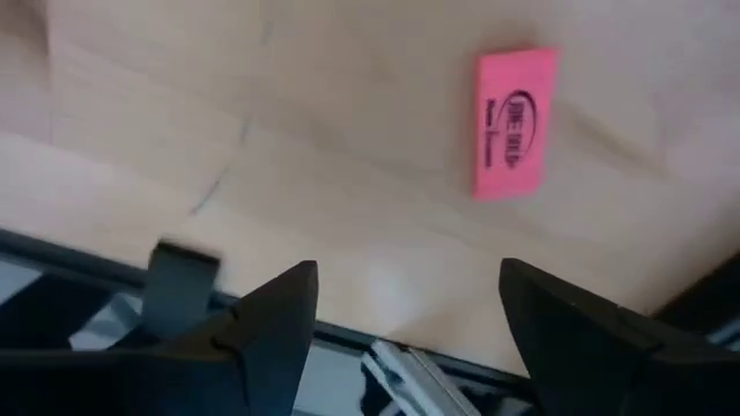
Between the black frame rail and the pink eraser, the greater distance from the camera belongs to the black frame rail.
For the pink eraser, the width is 0.9 inches.
